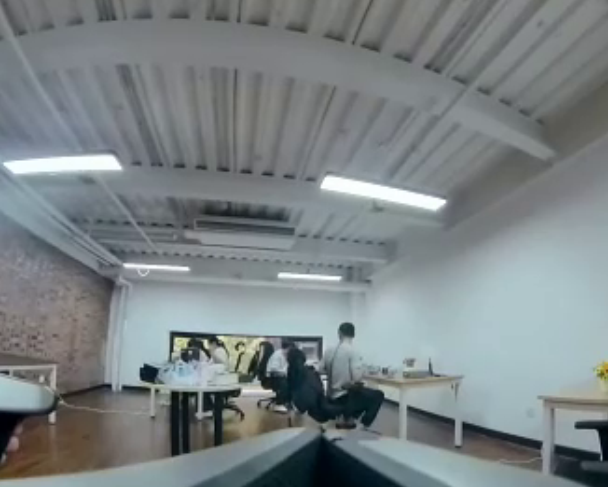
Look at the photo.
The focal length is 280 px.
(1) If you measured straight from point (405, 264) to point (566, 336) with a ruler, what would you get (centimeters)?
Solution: Approximately 260.6 cm
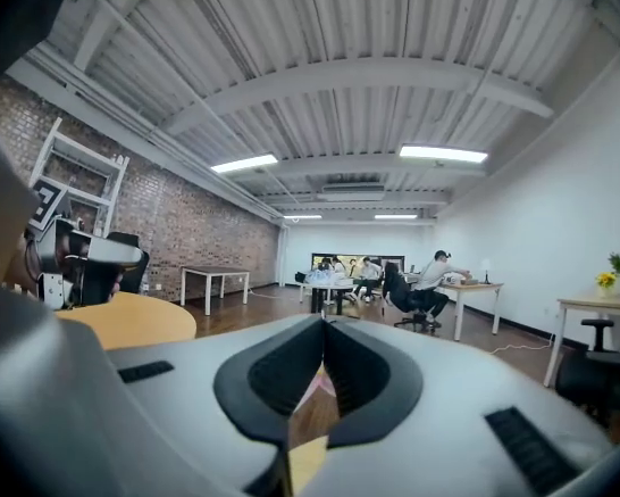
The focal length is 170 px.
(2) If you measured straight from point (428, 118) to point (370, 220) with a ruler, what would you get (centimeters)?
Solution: Approximately 335.0 cm
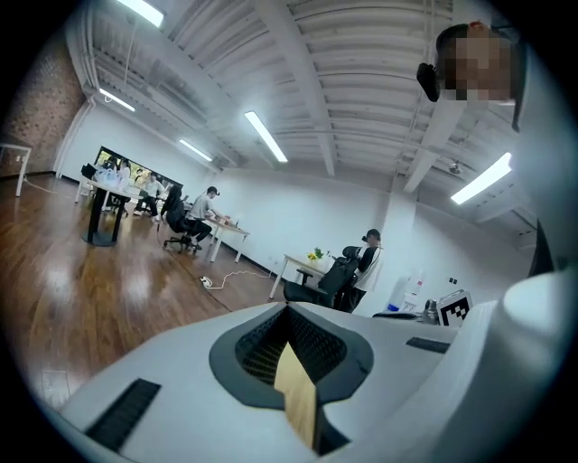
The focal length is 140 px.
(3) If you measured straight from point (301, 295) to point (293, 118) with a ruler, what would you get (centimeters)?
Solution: Approximately 260.8 cm
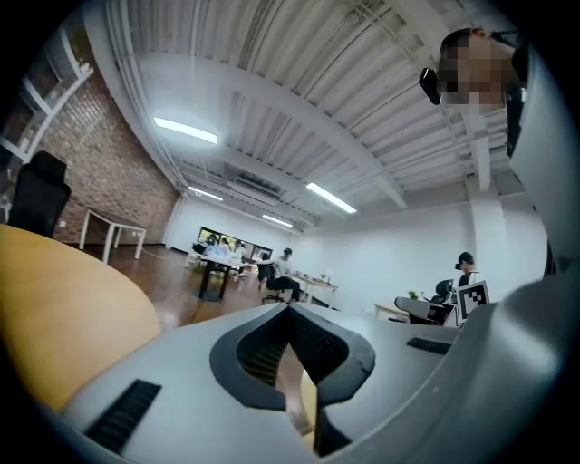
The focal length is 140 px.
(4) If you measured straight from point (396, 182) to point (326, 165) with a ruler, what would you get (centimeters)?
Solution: Approximately 132.2 cm
